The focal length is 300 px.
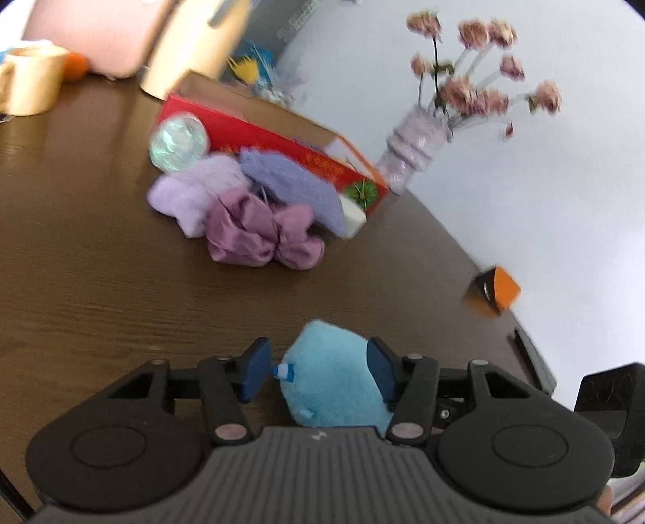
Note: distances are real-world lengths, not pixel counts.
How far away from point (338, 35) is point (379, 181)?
1971mm

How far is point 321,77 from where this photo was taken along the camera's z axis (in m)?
1.72

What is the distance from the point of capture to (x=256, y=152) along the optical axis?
273 millimetres

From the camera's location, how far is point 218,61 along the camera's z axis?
0.42 meters

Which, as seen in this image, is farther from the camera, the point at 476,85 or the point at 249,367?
the point at 476,85

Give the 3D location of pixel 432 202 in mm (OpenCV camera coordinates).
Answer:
(361, -217, 912)

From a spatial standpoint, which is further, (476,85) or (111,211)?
(476,85)

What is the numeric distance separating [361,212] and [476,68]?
35.69 inches

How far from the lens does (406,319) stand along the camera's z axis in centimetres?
32.0

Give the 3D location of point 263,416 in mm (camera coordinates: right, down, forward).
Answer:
(-31, 79, 146)

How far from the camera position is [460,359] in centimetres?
32.5

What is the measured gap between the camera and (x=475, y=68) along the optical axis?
2.613ft

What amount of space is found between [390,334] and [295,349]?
15.4 centimetres

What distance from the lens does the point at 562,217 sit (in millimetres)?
562

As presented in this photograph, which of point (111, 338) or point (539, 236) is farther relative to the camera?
point (539, 236)

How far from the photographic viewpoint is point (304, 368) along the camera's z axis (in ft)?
0.47

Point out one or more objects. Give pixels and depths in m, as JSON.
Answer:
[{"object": "lavender knitted cloth", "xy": [294, 186], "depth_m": 0.286}, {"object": "purple satin cloth", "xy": [262, 234], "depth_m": 0.225}, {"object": "pale green ball", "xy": [177, 141], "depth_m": 0.236}, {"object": "fluffy light-blue plush toy", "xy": [335, 383], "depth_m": 0.136}, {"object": "small orange box", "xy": [492, 290], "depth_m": 0.586}, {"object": "lilac fuzzy cloth", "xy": [194, 194], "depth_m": 0.211}]

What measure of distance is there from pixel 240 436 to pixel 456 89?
67.4 centimetres
